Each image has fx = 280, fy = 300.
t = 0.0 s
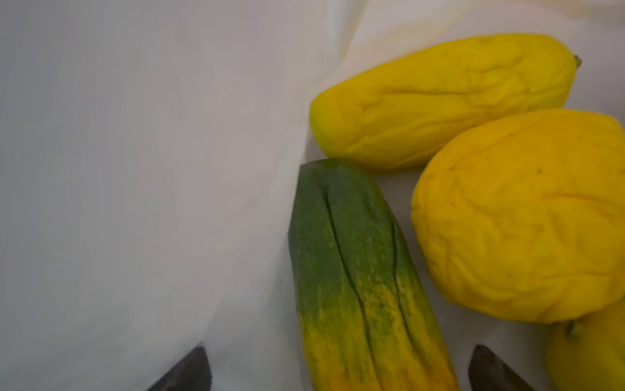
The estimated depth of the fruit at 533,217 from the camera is 3 inches.
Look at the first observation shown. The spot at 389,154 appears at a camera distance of 5 inches.
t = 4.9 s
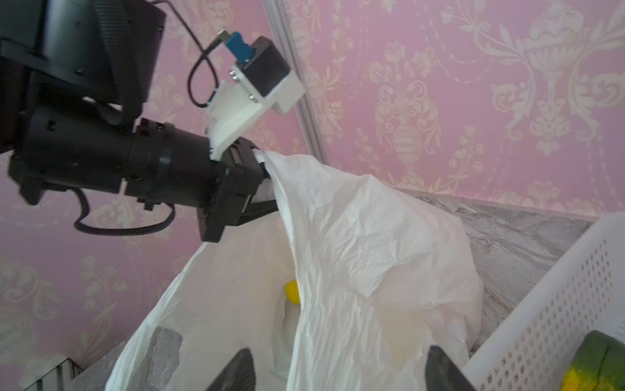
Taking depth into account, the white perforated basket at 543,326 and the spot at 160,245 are 28 inches apart.
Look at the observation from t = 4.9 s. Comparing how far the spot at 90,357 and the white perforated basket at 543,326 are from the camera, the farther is the spot at 90,357.
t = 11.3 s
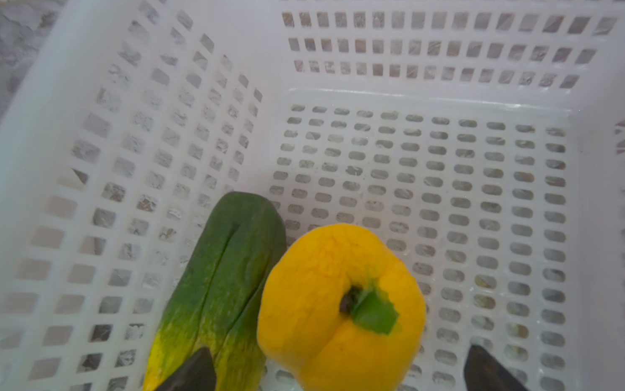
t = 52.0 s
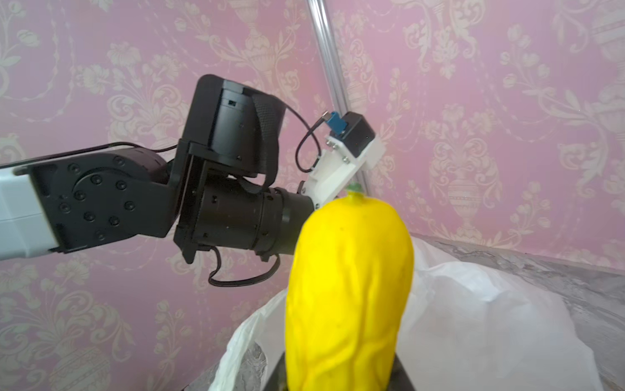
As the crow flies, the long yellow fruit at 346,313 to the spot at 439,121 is 27 inches.
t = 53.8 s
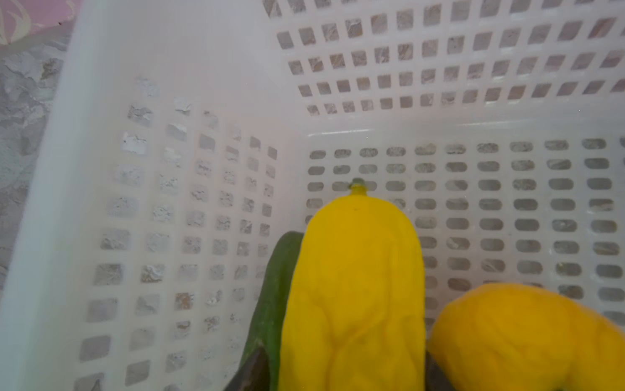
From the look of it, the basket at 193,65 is 5 inches from the camera.
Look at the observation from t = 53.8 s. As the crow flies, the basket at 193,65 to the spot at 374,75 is 3 inches.
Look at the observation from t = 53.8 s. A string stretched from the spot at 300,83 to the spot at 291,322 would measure 4 inches.
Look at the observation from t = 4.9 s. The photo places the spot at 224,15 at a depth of 27 inches.
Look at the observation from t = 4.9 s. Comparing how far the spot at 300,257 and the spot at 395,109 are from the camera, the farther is the spot at 395,109.
